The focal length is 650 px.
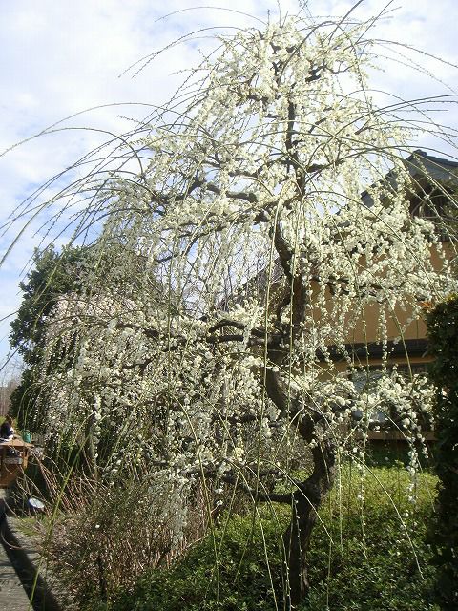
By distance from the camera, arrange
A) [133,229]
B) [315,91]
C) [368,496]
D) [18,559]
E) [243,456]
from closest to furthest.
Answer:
1. [133,229]
2. [315,91]
3. [243,456]
4. [368,496]
5. [18,559]

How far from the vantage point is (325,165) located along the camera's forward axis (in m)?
2.45

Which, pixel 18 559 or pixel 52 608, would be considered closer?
pixel 52 608

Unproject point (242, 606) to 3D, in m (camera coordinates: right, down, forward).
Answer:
(0.07, 1.54, 3.33)

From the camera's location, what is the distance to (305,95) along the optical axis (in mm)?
2715

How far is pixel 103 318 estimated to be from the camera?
254 cm

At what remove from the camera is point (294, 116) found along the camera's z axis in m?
2.71

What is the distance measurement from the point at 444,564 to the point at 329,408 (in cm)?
83

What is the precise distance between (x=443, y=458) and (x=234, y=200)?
1207 millimetres

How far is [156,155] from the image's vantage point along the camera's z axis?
7.56ft

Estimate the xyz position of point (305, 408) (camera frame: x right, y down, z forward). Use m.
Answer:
(0.34, 0.46, 2.89)

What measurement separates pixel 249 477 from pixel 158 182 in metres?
2.92

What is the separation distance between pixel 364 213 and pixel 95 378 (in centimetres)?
140

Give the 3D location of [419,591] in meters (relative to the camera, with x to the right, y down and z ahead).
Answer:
(0.91, 1.36, 3.10)

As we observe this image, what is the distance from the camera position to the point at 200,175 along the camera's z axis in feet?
7.75

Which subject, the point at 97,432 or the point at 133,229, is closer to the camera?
the point at 133,229

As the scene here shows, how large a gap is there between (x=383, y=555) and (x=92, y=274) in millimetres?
2471

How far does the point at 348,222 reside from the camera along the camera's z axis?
3.28 meters

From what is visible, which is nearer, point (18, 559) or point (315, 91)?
point (315, 91)

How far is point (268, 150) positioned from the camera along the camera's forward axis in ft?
7.79

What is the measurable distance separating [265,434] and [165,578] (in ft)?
4.67

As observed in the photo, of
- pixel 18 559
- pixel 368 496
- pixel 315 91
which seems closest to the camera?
pixel 315 91

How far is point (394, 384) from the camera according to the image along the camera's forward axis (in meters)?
3.12
